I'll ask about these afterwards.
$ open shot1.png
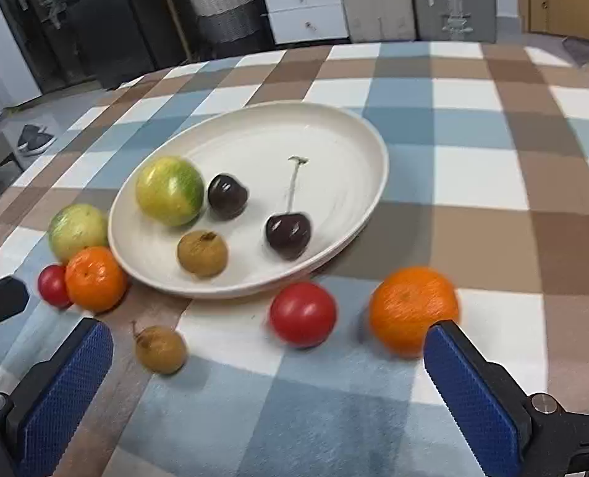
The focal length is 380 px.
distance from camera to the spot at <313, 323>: 16.7 centimetres
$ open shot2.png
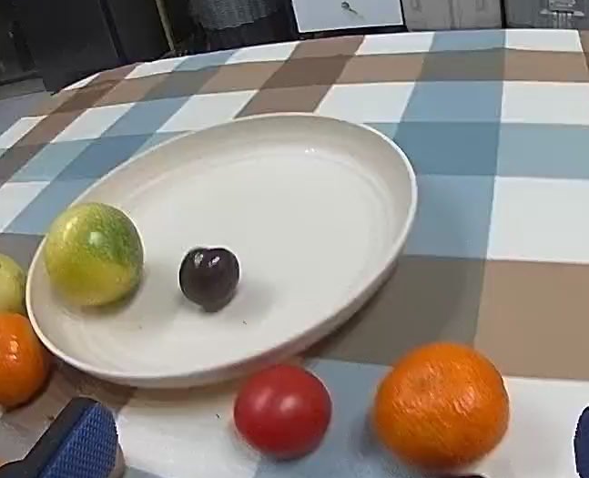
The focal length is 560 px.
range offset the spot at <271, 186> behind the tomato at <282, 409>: 14.3 centimetres
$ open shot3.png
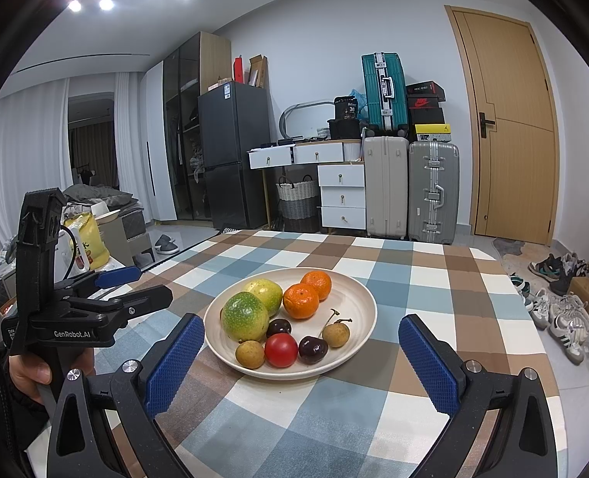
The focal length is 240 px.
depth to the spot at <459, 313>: 23.3 centimetres
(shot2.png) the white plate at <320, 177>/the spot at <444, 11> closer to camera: the white plate at <320, 177>
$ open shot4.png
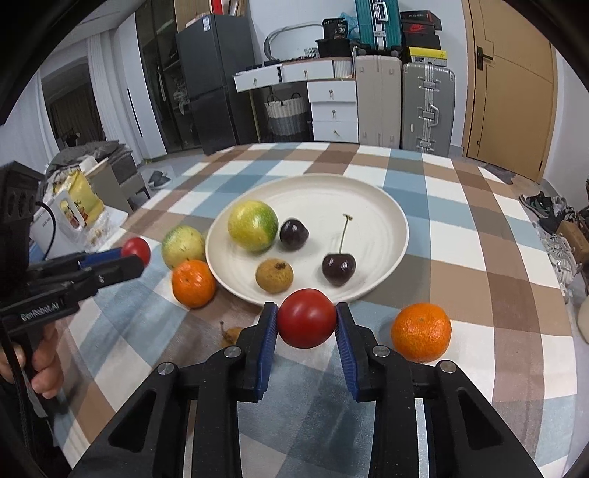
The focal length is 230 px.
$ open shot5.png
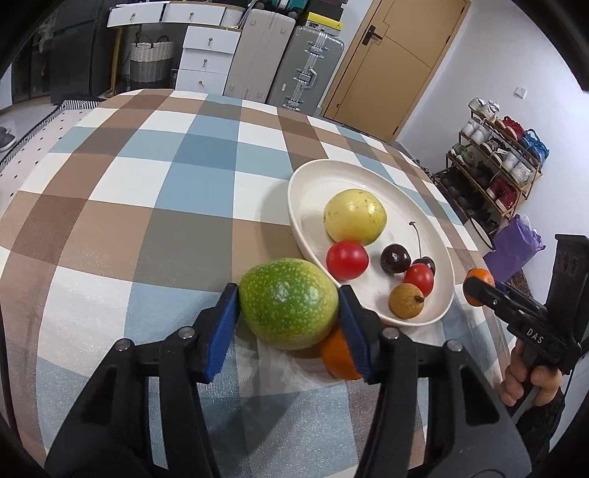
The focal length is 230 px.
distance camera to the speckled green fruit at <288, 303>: 9.7 centimetres
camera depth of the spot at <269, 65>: 116.8 centimetres
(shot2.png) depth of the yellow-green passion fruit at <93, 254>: 24.0 centimetres
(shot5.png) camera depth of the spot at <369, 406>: 10.9 centimetres
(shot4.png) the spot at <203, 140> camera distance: 194.6 centimetres
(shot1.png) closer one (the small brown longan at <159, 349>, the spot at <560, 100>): the small brown longan at <159, 349>
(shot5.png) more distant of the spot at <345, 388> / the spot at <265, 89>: the spot at <265, 89>
